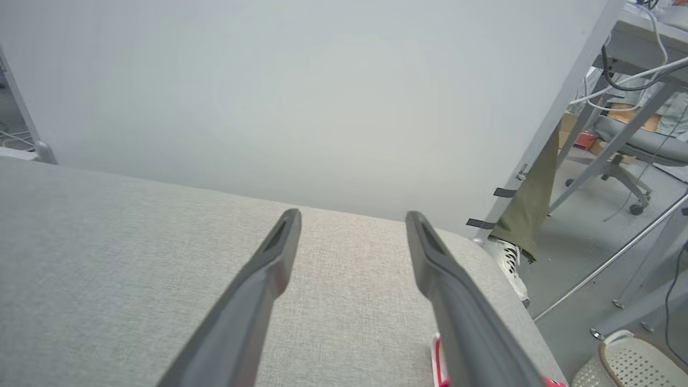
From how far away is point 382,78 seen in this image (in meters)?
0.49

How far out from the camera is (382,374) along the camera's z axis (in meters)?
0.24

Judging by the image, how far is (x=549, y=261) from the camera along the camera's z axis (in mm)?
1165

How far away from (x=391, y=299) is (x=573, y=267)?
1298 millimetres

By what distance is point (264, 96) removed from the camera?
1.756 feet

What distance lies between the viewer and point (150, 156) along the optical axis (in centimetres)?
65.4

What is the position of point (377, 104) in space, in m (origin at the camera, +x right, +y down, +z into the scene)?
(0.066, -0.170, 0.514)

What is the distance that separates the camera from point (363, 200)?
638 millimetres

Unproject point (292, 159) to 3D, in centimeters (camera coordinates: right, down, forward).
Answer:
(-11.6, -7.2, 60.4)

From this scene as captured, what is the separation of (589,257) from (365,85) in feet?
4.72

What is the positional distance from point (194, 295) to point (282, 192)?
406 millimetres

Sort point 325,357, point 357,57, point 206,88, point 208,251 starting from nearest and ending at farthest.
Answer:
point 325,357, point 208,251, point 357,57, point 206,88

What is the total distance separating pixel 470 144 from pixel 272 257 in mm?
541

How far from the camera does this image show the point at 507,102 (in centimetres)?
48.1

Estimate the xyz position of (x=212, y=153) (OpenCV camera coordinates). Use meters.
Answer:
(-0.311, -0.089, 0.625)

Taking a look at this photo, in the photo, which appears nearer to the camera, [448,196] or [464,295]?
[464,295]

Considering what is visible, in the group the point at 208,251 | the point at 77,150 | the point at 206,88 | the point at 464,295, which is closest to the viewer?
the point at 464,295

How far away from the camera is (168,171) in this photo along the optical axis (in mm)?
672

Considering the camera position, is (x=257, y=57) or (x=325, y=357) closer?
(x=325, y=357)

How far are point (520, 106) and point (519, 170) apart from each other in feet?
0.46

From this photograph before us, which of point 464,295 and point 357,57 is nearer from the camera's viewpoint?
point 464,295

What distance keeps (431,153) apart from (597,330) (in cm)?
95.0

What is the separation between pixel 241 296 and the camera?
0.236 ft
